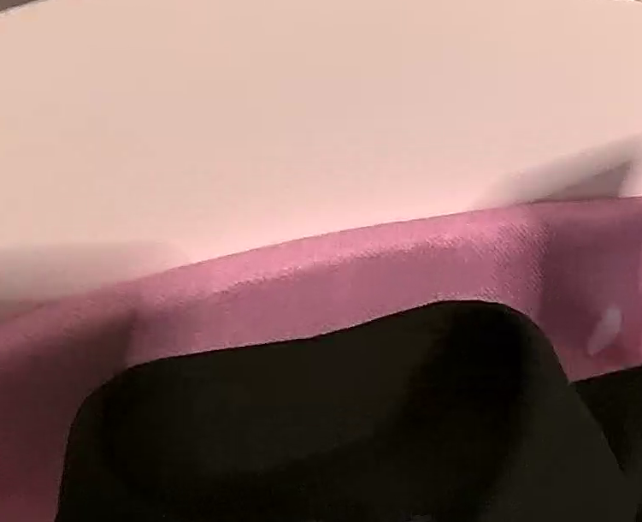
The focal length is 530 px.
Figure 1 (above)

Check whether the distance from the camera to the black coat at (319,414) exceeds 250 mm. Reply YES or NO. NO.
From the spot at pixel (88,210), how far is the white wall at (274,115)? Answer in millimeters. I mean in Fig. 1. 62
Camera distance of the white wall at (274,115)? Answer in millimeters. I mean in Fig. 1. 155
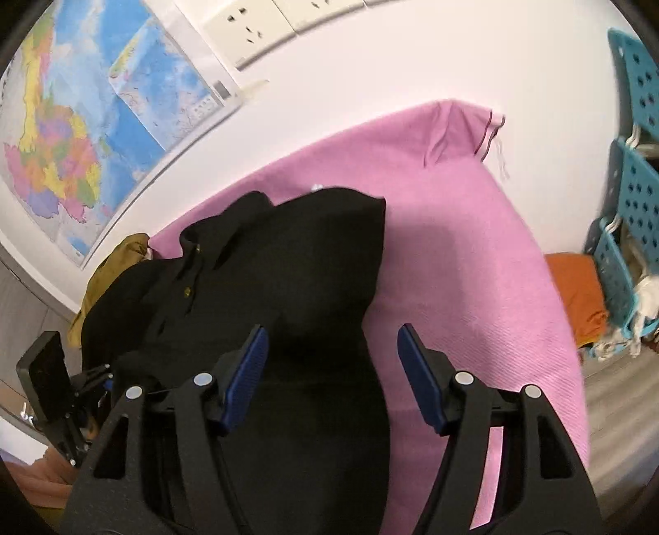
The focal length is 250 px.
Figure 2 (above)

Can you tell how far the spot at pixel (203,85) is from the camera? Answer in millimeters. 237
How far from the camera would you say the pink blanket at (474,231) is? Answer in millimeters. 169
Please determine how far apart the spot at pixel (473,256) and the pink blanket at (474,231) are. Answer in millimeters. 24
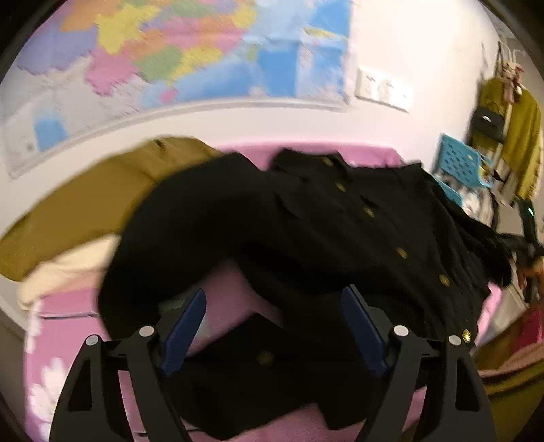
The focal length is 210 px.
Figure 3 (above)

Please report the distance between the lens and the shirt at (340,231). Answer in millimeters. 284
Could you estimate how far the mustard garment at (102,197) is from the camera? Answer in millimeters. 193
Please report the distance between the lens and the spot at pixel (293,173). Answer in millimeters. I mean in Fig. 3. 399
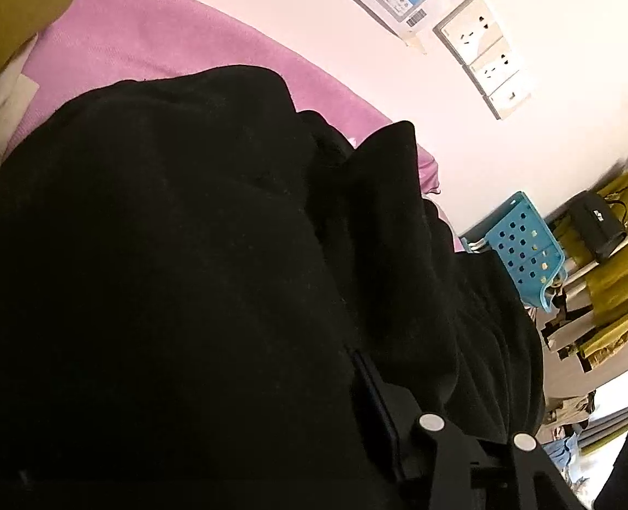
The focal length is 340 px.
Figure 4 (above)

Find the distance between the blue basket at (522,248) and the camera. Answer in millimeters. 742
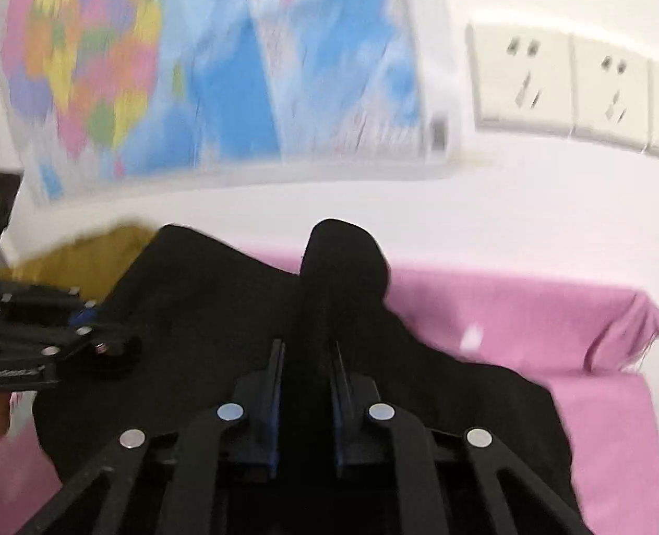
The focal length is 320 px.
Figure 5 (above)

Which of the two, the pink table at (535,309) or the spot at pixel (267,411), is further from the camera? pink table at (535,309)
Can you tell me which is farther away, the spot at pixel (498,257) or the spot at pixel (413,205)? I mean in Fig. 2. spot at pixel (413,205)
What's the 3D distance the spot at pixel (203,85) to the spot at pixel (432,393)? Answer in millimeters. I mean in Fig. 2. 383
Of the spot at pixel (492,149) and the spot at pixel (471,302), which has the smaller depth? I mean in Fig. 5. spot at pixel (492,149)
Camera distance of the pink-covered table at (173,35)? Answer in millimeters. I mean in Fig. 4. 237
